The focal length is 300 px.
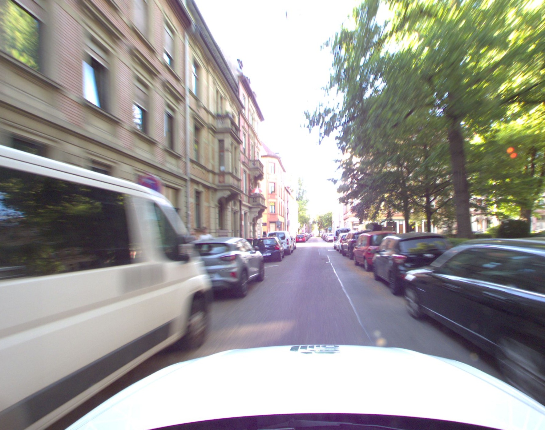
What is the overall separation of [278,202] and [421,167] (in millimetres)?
34866

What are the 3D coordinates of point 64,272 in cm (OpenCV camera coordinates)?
(-143, 40, 228)

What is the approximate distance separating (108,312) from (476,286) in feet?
12.1

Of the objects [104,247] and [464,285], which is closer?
[104,247]

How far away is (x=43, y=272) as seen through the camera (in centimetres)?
214

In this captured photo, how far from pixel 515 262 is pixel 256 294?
600cm

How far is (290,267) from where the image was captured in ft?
44.7

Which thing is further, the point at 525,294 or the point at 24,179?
the point at 525,294

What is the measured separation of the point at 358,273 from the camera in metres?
10.8

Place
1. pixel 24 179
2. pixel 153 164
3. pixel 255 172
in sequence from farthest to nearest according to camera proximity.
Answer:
pixel 255 172 → pixel 153 164 → pixel 24 179

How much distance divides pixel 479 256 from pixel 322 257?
50.0 ft

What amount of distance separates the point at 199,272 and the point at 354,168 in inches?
854

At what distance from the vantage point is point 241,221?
2589 cm

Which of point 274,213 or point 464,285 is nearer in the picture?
point 464,285

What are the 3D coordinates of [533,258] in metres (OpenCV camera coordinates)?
(2.50, 0.41, 2.54)

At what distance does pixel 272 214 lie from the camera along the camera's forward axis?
165 feet

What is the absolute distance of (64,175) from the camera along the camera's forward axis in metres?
2.45

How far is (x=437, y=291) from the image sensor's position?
4072 mm

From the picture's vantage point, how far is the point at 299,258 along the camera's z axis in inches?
716

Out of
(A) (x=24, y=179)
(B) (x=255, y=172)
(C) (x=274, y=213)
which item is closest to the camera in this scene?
(A) (x=24, y=179)

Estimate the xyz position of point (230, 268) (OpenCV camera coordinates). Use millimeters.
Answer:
(-969, 1267, 7265)

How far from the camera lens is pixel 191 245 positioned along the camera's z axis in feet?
13.3

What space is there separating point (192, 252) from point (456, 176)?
14.1m
